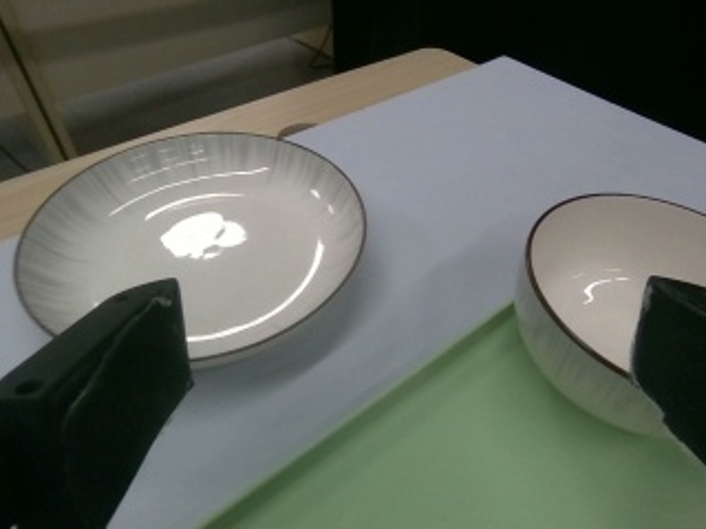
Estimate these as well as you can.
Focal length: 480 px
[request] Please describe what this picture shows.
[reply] The picture shows a shallow, dark-rimmed dish on a pale surface and a deeper, dark-rimmed bowl on a green tray, with dark gripper fingers at the left and right edges.
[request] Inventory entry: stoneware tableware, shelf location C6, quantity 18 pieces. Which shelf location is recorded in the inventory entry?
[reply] The recorded shelf location is C6.
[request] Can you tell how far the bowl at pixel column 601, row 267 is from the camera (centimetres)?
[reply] 24.8
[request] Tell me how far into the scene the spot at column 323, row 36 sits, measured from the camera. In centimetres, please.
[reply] 178.0
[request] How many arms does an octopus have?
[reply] An octopus has eight arms.
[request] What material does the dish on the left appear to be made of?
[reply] Glazed ceramic
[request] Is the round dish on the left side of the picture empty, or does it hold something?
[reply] The dish on the left is empty.
